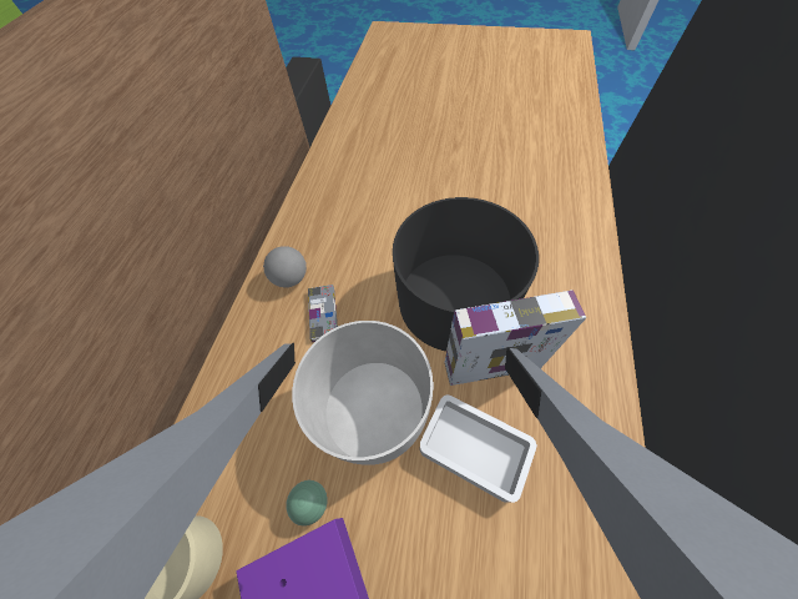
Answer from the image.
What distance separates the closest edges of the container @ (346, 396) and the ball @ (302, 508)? 3.2 cm
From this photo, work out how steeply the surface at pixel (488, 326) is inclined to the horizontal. 0 deg
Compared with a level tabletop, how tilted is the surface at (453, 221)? 89 deg
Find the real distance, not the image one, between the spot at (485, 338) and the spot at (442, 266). 21.3 cm
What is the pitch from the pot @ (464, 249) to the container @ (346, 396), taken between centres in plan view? 18.0 cm
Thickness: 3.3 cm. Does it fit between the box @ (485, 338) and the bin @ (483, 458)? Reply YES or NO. NO
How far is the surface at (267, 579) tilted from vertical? 90 deg
